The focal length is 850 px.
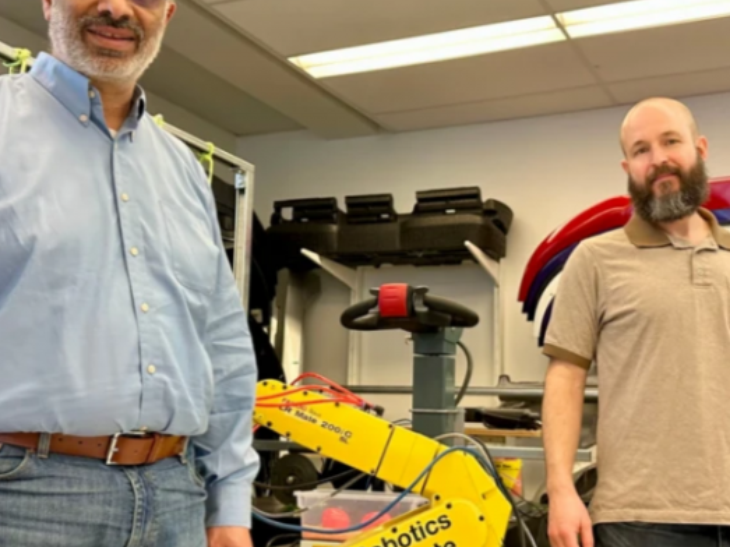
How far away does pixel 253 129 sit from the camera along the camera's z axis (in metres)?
5.48

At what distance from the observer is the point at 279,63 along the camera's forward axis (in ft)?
13.5

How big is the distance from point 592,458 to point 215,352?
2285 mm

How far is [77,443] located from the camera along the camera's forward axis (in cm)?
102

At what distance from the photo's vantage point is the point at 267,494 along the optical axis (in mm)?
3558

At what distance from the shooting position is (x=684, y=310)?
5.24 feet

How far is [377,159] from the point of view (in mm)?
5180

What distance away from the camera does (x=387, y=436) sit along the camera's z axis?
200cm

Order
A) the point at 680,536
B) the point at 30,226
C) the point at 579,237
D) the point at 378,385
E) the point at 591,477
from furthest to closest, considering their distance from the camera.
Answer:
the point at 378,385 > the point at 579,237 > the point at 591,477 > the point at 680,536 > the point at 30,226

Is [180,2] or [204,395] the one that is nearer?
[204,395]

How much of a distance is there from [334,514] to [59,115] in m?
1.58

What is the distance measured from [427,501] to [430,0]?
2.11m

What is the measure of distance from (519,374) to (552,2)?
80.7 inches

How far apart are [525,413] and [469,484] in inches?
71.4

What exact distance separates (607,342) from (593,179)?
3.15 metres

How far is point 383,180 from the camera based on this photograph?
5.15m

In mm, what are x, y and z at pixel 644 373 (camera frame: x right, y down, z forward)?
(526, 188, 1591)

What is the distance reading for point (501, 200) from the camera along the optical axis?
15.8 feet

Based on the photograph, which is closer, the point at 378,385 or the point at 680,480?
the point at 680,480

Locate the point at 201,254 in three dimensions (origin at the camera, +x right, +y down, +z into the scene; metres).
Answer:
(-0.24, -0.03, 1.26)

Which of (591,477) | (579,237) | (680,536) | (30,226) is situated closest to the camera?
(30,226)

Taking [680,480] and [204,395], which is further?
[680,480]

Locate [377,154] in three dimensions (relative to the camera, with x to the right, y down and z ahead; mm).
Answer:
(77, -734, 5183)
